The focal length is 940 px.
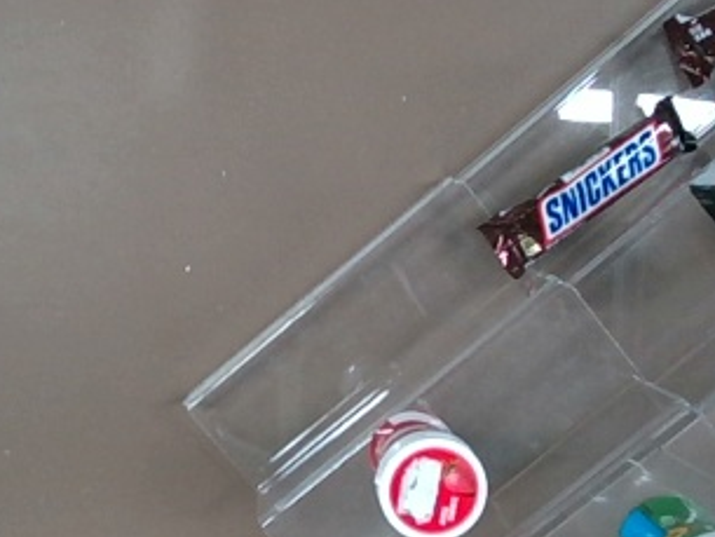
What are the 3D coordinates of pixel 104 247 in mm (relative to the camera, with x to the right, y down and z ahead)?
(-164, -14, 597)

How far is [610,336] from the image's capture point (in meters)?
0.61

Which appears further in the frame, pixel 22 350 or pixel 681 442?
pixel 22 350

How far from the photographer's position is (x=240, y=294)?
0.60 meters

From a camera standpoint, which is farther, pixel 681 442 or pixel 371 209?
pixel 371 209

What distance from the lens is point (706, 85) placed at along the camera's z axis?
0.60 metres

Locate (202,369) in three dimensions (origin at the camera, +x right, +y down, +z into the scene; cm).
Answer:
(-10.1, 6.6, 60.3)

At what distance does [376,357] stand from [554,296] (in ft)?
0.39

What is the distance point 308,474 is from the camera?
58.7cm

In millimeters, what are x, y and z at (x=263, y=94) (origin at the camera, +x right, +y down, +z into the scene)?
(-60, -110, 599)

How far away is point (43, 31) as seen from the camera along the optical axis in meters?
0.59

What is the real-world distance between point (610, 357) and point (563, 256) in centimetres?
7.6

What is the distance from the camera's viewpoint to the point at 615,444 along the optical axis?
59.8cm

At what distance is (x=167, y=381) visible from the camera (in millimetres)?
602

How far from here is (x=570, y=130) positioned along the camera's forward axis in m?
0.61

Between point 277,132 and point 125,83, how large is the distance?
10.2 cm

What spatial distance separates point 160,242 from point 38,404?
5.35 inches

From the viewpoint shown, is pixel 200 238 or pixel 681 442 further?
pixel 200 238

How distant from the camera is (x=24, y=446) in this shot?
599 millimetres

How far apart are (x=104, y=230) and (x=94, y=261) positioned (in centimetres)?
2.1

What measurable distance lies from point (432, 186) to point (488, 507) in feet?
0.68
